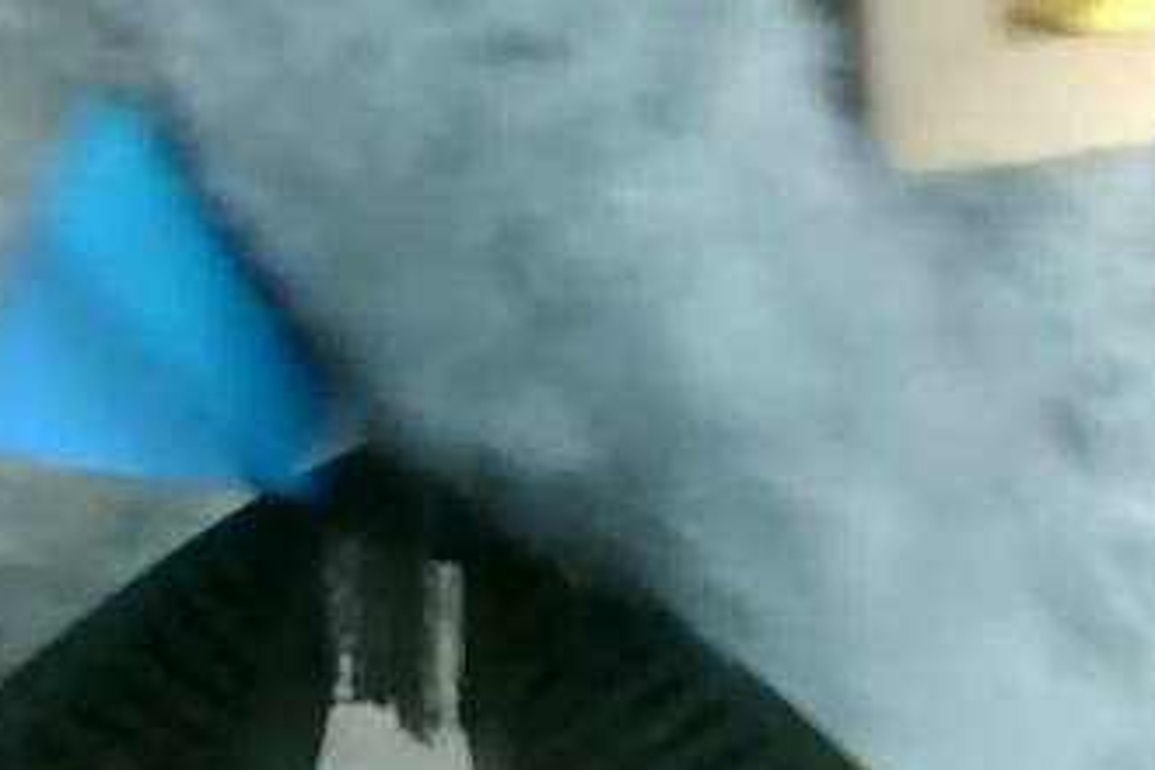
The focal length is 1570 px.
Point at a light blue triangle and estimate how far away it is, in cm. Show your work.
Location: (134, 320)
Edges: (145, 476), (195, 179)
Size in pixels = √((195 - 145)² + (476 - 179)²) = 301 px
True size ≈ 2.5 cm
Distance = focal length · true size / size in pixels = 1570 · 2.5 / 301 = 13.0 cm
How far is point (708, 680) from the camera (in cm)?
10.1
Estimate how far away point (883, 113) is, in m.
0.126
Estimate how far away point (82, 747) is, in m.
0.091
